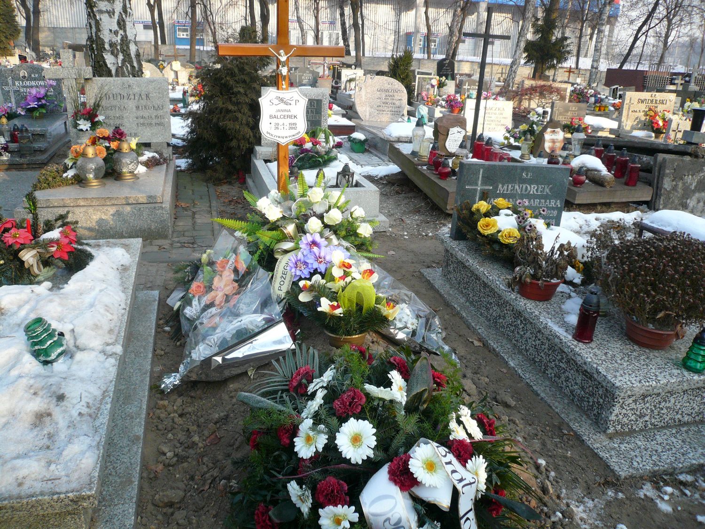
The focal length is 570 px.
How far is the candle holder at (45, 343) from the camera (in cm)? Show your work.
Edges: (37, 317), (55, 361)
Physical size ≈ 15.7 cm
Size in the image = √((55 − 37)² + (361 − 317)²) = 48 px
Depth = focal length × physical size / size in the image = 570 × 15.7 / 48 = 186.4 cm
